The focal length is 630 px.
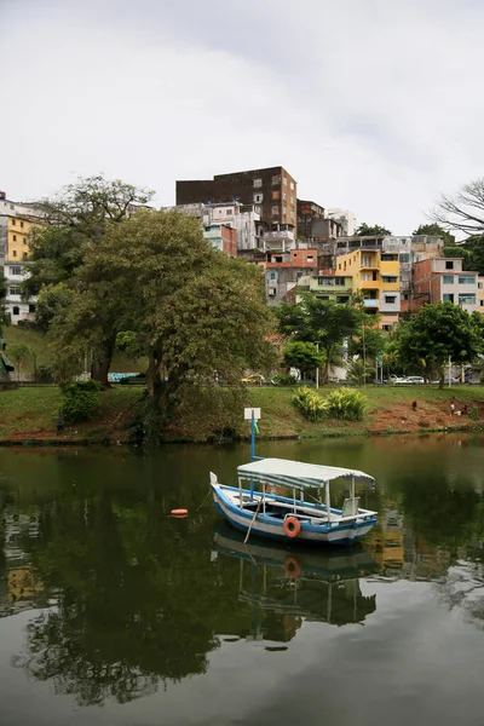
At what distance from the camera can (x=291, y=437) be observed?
40281mm

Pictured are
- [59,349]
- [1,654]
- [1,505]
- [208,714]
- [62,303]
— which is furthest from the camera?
[62,303]

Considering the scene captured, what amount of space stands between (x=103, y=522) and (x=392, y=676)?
11.6 m

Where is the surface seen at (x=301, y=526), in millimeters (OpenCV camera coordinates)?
(1579, 4323, 16625)

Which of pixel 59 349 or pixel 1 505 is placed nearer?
pixel 1 505

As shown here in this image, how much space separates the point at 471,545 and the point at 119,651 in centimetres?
1029

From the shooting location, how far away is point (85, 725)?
8.89 m

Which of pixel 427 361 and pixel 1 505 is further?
pixel 427 361

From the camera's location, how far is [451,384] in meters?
56.8

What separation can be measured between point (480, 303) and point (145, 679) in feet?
246

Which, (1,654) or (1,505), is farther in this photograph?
(1,505)

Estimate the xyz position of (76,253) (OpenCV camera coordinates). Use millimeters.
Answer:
(-11706, -7761, 44688)

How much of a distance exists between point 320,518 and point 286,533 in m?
0.98

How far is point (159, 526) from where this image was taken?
61.9 ft

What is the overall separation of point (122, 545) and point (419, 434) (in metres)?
29.8

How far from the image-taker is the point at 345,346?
2415 inches

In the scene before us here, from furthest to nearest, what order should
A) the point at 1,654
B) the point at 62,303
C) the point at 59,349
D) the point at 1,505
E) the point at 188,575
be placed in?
the point at 62,303
the point at 59,349
the point at 1,505
the point at 188,575
the point at 1,654

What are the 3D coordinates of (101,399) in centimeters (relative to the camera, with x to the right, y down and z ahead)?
(-940, 246, 4203)

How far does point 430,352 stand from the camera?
49.1 meters

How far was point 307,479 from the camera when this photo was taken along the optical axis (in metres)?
17.0

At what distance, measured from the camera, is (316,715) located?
8953mm

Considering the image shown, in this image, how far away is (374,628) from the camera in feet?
38.8

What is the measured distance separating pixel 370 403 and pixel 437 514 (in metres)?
26.4
